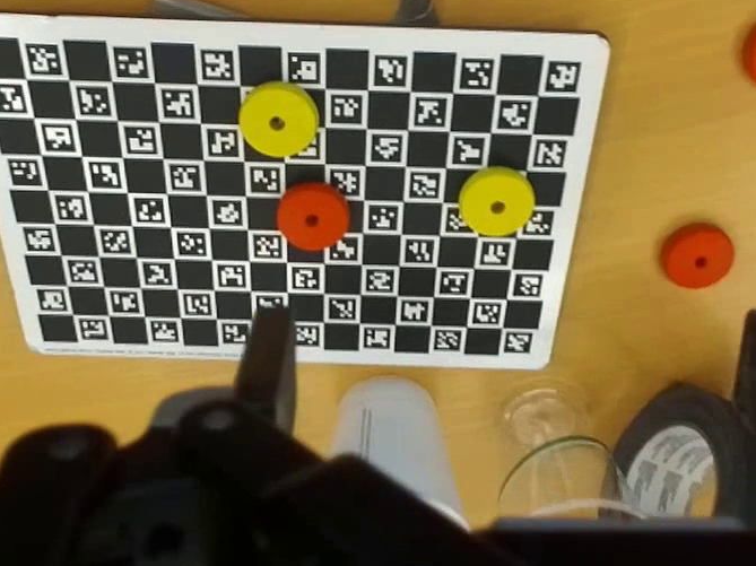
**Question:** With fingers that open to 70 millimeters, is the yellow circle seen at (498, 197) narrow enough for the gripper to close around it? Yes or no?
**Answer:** yes

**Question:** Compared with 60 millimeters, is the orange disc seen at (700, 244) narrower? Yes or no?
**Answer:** yes

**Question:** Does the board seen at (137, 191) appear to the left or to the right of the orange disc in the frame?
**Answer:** left

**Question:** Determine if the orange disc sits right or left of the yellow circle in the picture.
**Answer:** right

